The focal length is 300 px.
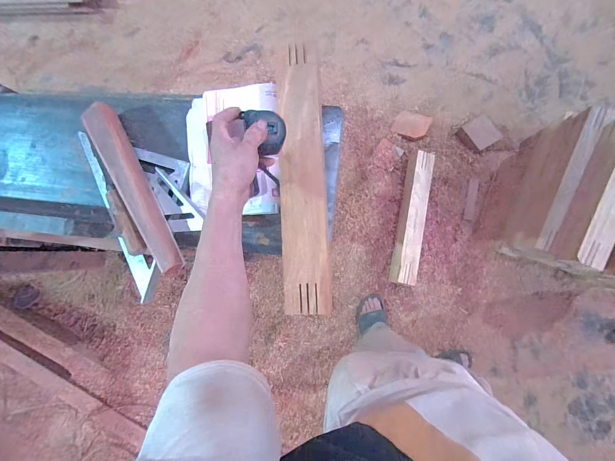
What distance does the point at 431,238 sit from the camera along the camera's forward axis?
1234 mm

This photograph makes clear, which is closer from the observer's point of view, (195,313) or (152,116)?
(195,313)

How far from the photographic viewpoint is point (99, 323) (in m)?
1.396

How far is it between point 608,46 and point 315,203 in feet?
5.455

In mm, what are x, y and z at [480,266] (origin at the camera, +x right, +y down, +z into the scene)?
(714, 150, 1219)

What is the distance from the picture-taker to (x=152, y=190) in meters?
0.591

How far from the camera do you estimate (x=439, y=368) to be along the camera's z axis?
472 millimetres

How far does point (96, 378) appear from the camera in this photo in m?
1.325

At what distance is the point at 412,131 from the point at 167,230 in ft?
3.674

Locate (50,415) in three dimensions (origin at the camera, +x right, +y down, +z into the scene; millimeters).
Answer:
(-1200, 865, 1378)

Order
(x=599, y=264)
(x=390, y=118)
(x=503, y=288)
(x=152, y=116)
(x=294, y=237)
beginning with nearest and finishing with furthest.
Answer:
(x=294, y=237) < (x=152, y=116) < (x=599, y=264) < (x=503, y=288) < (x=390, y=118)

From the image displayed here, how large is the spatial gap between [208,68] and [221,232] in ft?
4.550

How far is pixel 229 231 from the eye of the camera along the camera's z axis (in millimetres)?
386

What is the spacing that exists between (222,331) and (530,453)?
0.355 meters

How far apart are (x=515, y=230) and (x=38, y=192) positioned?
1.474 m

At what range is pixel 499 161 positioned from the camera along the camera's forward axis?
4.053 ft

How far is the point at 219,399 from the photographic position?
253mm

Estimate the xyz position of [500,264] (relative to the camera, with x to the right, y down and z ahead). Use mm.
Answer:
(796, 140, 1217)

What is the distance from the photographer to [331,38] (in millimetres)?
1381

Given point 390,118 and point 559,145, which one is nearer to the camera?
point 559,145

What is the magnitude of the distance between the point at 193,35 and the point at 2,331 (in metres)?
1.707

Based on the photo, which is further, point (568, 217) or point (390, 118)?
point (390, 118)

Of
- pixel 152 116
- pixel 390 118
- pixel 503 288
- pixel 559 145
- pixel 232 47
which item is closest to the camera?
pixel 152 116
